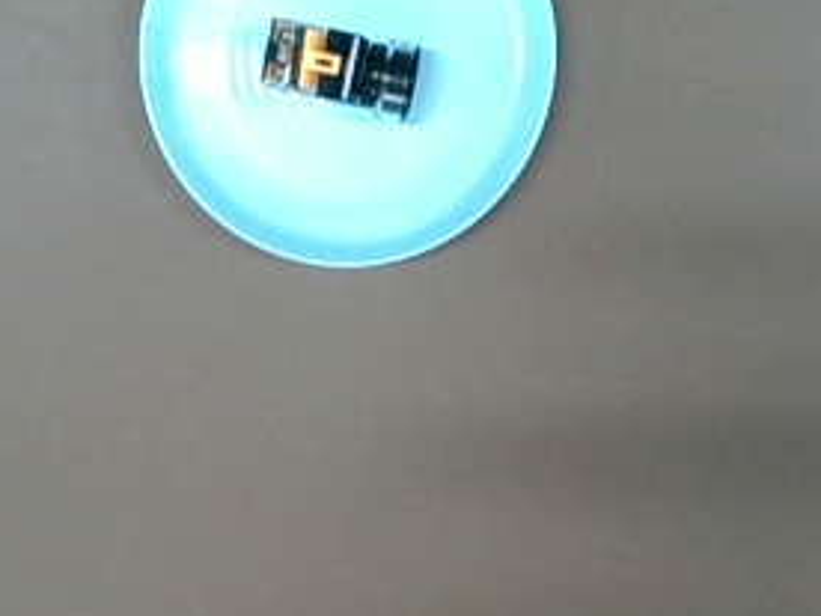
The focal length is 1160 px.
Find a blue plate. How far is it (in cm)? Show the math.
Position in the image: (355, 197)
Edges: (138, 52), (557, 52)
Span in pixels = 557 - 138 = 419 px
Physical span ≈ 18.6 cm
Depth = focal length × physical span / span in pixels = 1160 × 18.6 / 419 = 51.5 cm
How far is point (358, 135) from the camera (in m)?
0.529
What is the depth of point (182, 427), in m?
0.567
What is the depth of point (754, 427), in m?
0.555
